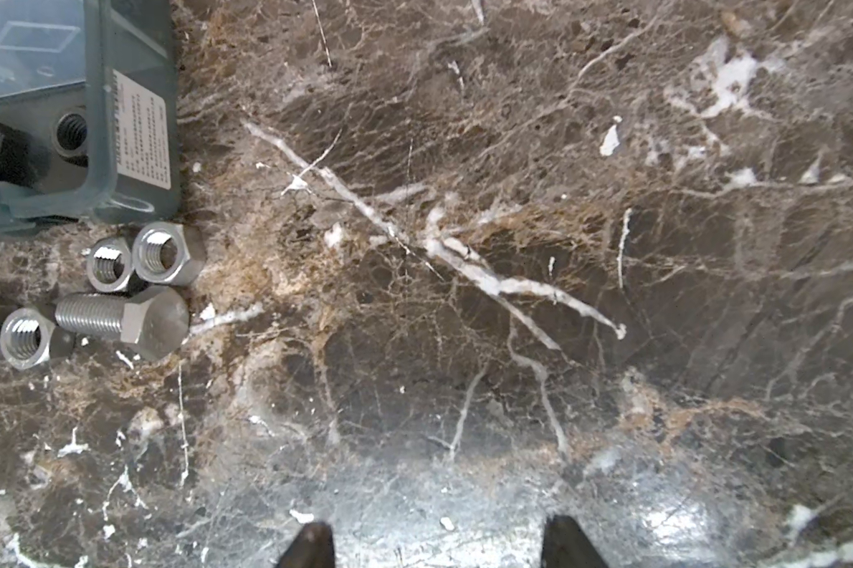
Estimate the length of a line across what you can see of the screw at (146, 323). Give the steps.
True size ≈ 4.8 cm
Endpoints: (72, 332), (189, 319)
Apparent size = √((189 − 72)² + (332 − 319)²) = 118 px
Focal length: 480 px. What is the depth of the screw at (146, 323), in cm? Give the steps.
Depth = focal length × true size ÷ apparent size = 480 × 4.8 ÷ 118 = 19.5 cm
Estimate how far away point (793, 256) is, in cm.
17.2
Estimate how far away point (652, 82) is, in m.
0.18
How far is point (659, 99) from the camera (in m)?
0.18
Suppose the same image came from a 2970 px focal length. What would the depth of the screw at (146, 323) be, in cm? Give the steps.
Depth = focal length × true size ÷ apparent size = 2970 × 4.8 ÷ 118 = 120.8 cm
